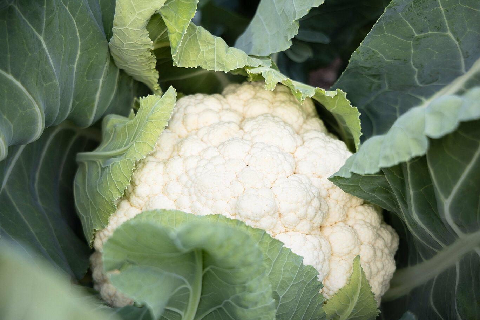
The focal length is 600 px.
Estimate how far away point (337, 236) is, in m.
0.376
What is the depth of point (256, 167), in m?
0.365
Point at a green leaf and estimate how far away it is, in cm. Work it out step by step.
Pixel: (117, 159)
Endpoints: (80, 218), (170, 87)
Size in pixels = √((170 − 80)² + (218 − 87)²) = 159 px
Physical size ≈ 9.5 cm
Depth = focal length × physical size ÷ size in pixels = 600 × 9.5 ÷ 159 = 35.8 cm
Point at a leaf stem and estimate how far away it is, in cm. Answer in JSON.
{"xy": [188, 311], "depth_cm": 31.5}
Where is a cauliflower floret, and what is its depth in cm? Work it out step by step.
Pixel: (259, 183)
Endpoints: (153, 151), (396, 234)
Size in pixels = √((396 − 153)² + (234 − 151)²) = 257 px
Physical size ≈ 16.1 cm
Depth = focal length × physical size ÷ size in pixels = 600 × 16.1 ÷ 257 = 37.6 cm
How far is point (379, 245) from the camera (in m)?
0.389
